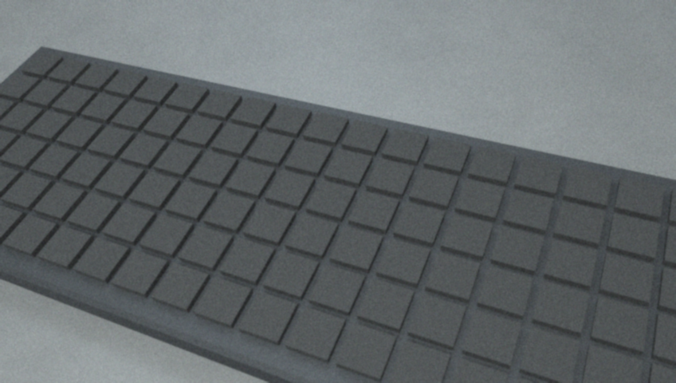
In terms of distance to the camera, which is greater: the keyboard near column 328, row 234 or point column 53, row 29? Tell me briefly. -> Probably point column 53, row 29.
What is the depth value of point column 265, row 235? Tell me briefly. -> About 244 millimeters from the camera.
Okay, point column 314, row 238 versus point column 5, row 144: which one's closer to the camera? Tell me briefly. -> Point column 314, row 238, I think.
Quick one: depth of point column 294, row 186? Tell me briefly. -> The depth is 259 millimeters.
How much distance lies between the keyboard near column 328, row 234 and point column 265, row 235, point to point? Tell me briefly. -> About 25 millimeters, straight-line.
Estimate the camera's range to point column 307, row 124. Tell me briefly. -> It's 287 millimeters away.
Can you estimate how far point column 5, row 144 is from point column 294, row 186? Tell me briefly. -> About 148 millimeters.
